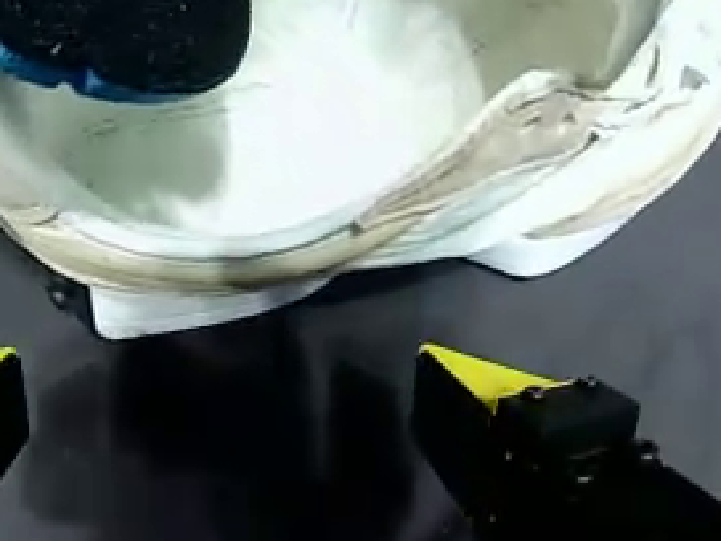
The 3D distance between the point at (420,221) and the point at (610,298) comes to 13.5 cm.
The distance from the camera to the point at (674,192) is 22.6 cm.
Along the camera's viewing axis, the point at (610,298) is 21.3 cm out.
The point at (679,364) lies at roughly 21.4 cm from the camera.
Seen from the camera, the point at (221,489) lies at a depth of 18.2 cm.
